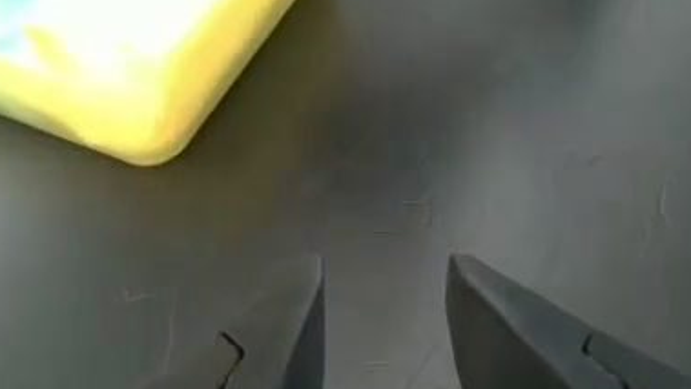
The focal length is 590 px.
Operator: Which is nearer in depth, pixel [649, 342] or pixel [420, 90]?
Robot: Pixel [649, 342], by the look of it.
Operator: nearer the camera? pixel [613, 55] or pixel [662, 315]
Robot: It looks like pixel [662, 315] is nearer.
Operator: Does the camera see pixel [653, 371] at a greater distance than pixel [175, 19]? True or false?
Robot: false
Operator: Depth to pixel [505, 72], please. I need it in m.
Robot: 0.268 metres from the camera.
